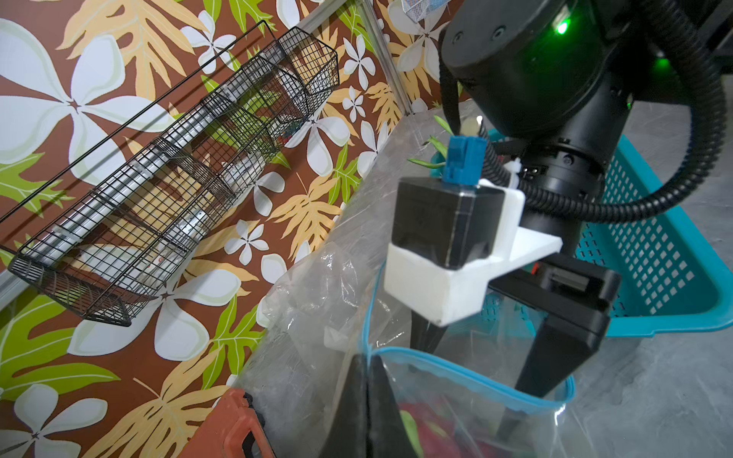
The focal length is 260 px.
the camera and the spot at (535, 217) less than 30 cm apart?
Options: Yes | No
Yes
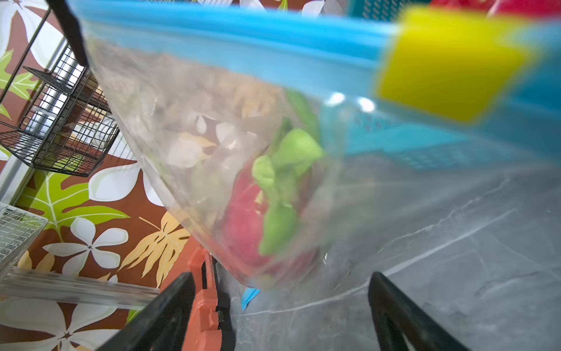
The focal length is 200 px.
the camera and the spot at (132, 275) less than 30 cm apart?
Options: No | Yes
No
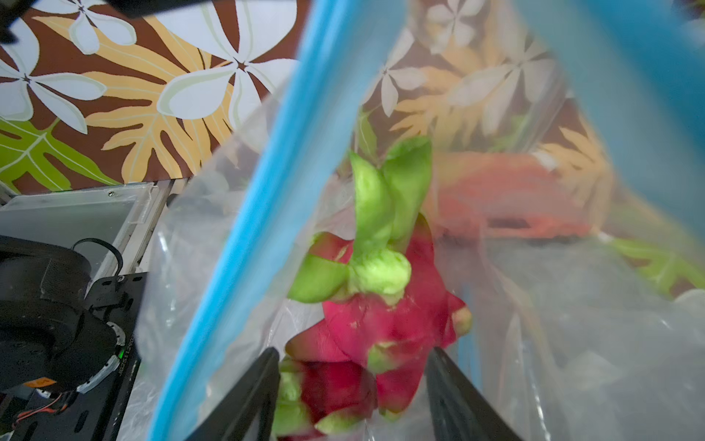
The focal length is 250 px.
the camera and the spot at (590, 384) less than 10 cm apart?
Options: No | Yes
No
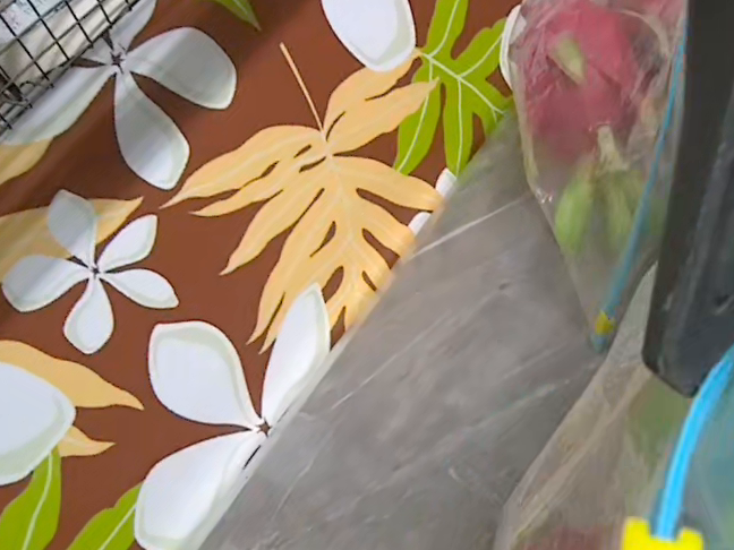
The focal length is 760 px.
the camera and the spot at (412, 65) less than 100 cm apart?
Options: No | Yes
Yes
